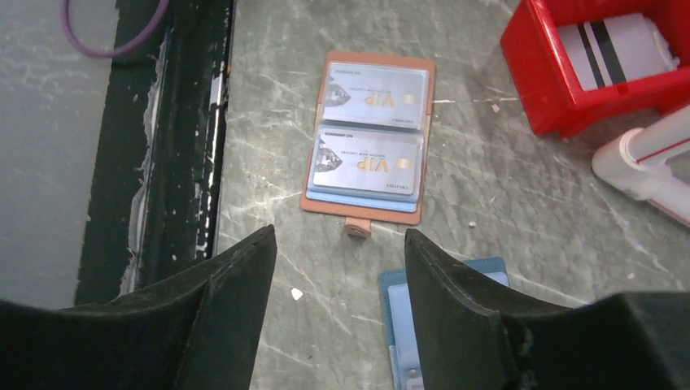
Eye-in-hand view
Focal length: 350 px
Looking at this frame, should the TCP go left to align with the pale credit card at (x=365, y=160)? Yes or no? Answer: No.
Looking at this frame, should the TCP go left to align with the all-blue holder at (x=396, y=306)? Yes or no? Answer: No.
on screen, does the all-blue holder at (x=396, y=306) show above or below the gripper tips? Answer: Below.
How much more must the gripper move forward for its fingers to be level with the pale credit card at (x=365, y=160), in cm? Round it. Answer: 14 centimetres.
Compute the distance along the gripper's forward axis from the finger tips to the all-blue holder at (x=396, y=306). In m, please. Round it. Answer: 0.03 metres.
